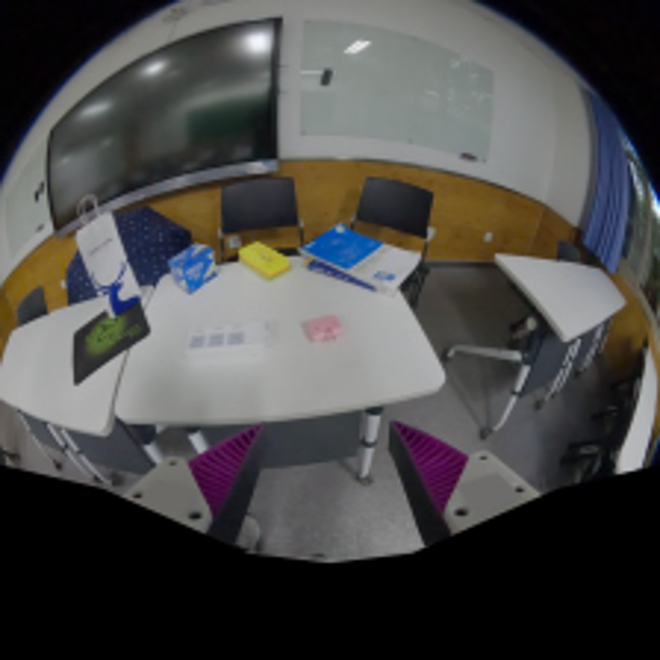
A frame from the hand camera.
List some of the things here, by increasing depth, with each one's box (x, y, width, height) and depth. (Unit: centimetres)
pink sticky note pad: [303, 315, 39, 27], 53.0 cm
blue and white box: [168, 245, 50, 50], 59.5 cm
yellow box: [239, 242, 53, 38], 67.9 cm
blue book: [301, 224, 82, 47], 76.7 cm
black chair: [218, 177, 85, 85], 126.3 cm
black chair: [351, 177, 85, 129], 134.3 cm

